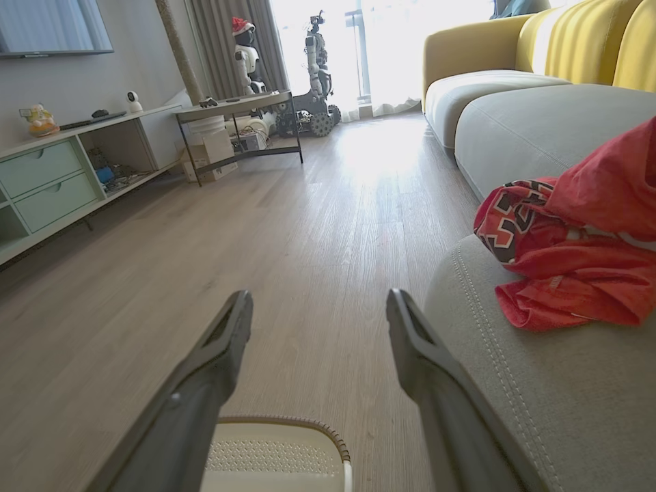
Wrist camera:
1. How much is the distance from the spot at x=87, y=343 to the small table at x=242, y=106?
167.6cm
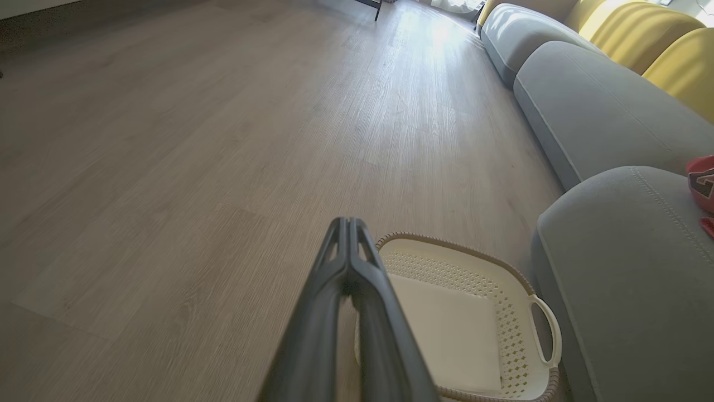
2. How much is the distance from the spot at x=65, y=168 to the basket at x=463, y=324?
93.0cm
